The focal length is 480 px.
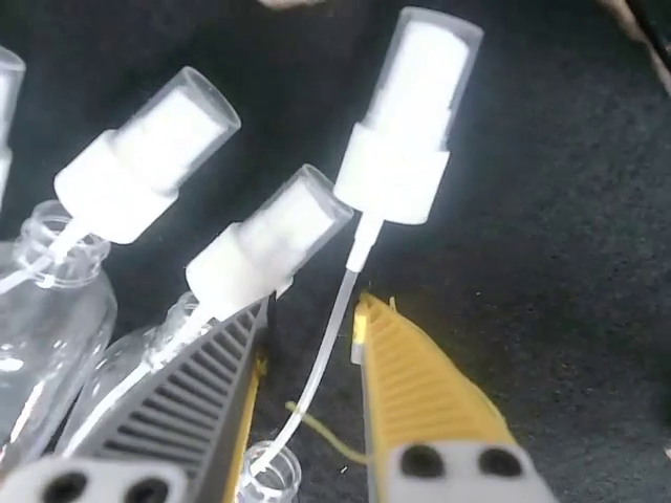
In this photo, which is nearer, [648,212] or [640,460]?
[648,212]

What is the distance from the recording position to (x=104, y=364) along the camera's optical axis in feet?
0.522

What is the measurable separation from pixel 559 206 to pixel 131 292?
136 mm

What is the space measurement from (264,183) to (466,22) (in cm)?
6.7

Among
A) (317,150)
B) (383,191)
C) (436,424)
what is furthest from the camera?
(317,150)

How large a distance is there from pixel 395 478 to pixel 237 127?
0.313 ft

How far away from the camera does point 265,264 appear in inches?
5.15

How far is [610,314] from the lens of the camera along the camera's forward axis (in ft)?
0.432

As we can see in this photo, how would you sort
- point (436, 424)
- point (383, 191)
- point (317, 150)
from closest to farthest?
point (436, 424) → point (383, 191) → point (317, 150)

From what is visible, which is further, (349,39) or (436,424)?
(349,39)

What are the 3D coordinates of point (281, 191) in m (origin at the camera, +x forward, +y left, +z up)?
(0.129, 0.011, 0.015)

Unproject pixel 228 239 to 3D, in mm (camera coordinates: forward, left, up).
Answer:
(132, 27, 2)

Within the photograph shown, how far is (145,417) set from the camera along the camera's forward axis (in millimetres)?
87

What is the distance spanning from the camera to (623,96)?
4.38 inches

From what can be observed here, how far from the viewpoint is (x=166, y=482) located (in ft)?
0.229

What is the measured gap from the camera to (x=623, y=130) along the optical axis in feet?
0.373

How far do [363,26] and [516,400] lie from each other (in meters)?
0.118

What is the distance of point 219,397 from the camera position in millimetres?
94

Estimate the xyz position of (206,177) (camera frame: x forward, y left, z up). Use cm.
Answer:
(14.3, 3.5, 2.0)

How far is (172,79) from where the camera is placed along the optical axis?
5.04 inches

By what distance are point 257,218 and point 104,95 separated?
60 millimetres

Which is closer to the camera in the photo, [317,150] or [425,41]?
[425,41]

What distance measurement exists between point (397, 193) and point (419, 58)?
0.097ft
